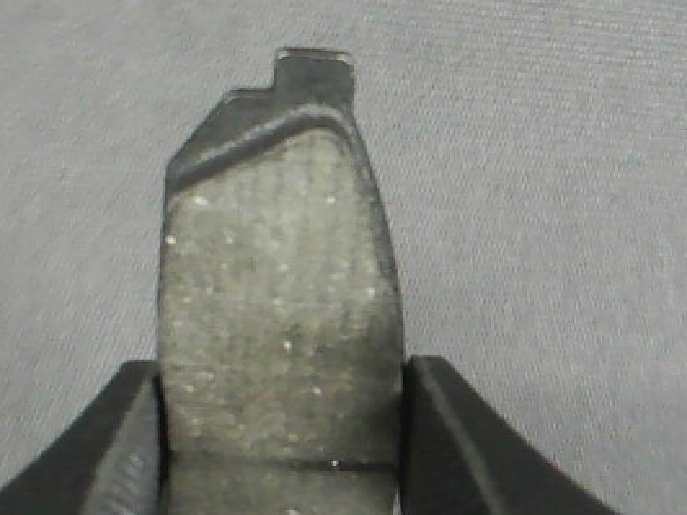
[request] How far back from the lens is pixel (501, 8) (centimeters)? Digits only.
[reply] 24.3
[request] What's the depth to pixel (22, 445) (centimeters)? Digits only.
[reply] 22.3
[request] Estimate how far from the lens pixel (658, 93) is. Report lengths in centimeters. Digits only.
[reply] 25.7
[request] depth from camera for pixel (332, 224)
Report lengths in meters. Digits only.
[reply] 0.108
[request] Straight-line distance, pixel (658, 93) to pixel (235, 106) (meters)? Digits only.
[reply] 0.189
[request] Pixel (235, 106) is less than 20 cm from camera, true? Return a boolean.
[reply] true
